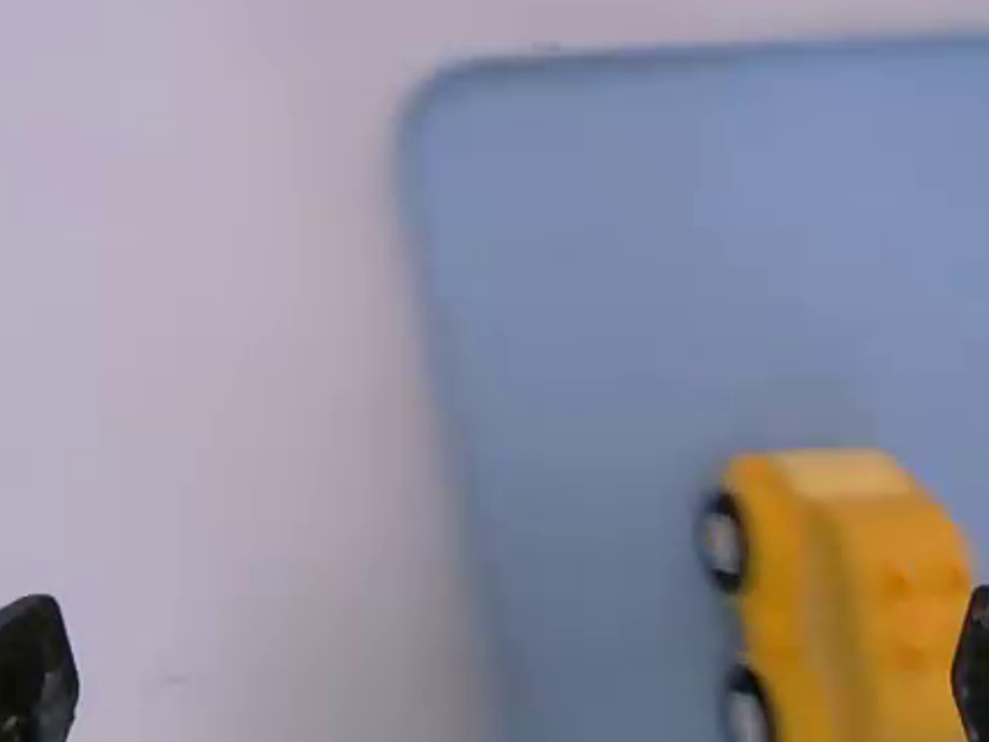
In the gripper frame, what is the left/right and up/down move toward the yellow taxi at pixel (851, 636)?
It's 8.1 cm right and 9.3 cm down.
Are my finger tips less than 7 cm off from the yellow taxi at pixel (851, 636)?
no
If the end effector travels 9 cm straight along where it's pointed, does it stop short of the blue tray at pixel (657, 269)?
yes
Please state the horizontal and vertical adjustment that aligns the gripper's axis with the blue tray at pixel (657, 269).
It's 4.6 cm right and 4.6 cm down.
